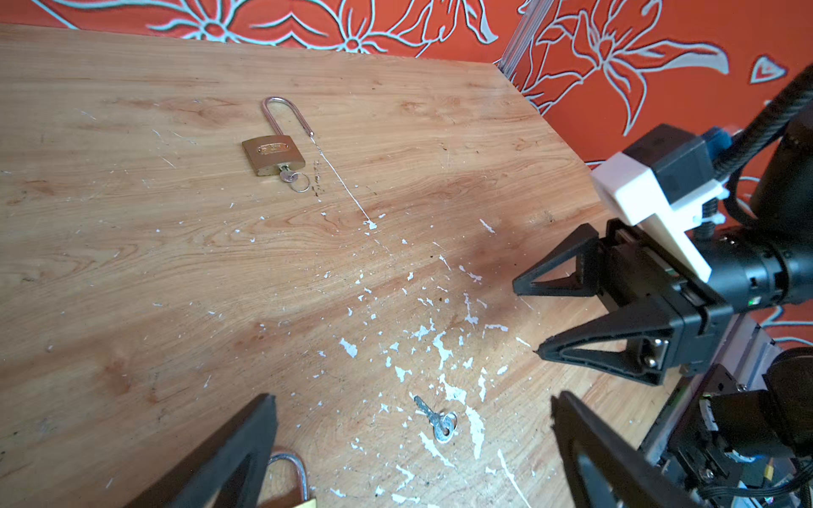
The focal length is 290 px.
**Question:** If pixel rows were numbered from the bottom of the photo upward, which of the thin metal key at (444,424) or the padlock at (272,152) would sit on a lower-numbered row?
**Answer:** The thin metal key

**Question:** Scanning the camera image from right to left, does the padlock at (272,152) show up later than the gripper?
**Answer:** Yes

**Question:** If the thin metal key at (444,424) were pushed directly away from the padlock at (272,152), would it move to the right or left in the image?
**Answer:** Right

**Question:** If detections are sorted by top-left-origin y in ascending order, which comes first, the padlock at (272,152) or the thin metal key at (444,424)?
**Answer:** The padlock

